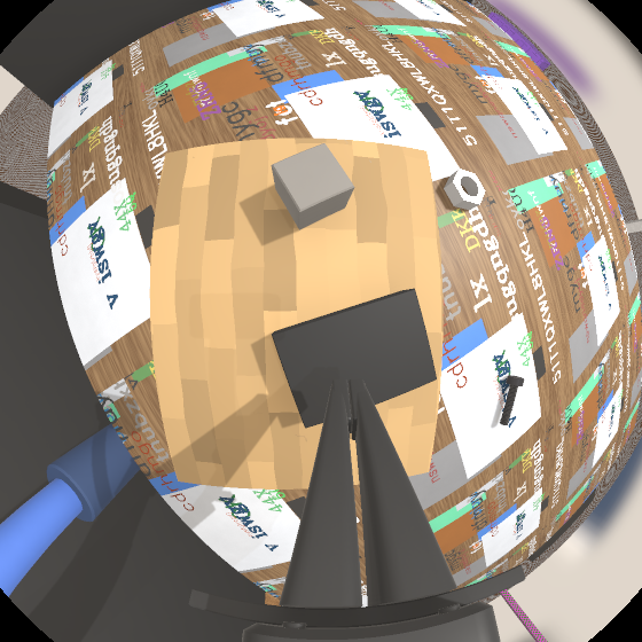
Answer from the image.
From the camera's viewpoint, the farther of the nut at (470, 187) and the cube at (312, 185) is the nut.
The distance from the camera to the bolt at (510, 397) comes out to 8 in.
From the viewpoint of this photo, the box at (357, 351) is 7 in away.
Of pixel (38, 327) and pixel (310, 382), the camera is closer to pixel (310, 382).
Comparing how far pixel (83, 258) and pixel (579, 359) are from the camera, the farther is pixel (579, 359).
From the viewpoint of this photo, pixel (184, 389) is 7 in away.
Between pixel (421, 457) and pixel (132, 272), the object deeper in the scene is pixel (421, 457).
